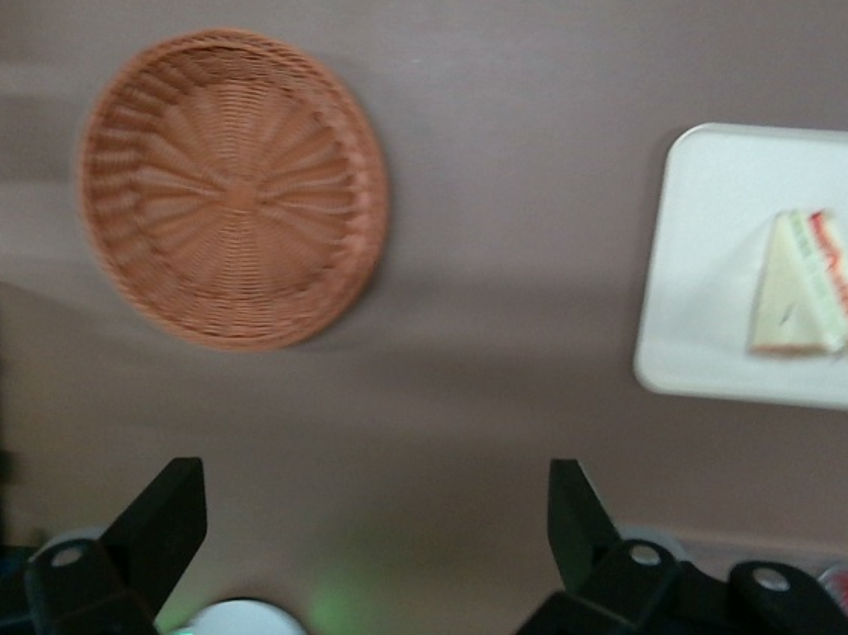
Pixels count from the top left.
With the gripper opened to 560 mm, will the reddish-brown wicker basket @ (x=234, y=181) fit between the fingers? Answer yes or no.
Yes
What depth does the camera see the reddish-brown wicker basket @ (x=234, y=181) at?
The camera is 57.5 cm from the reddish-brown wicker basket @ (x=234, y=181).
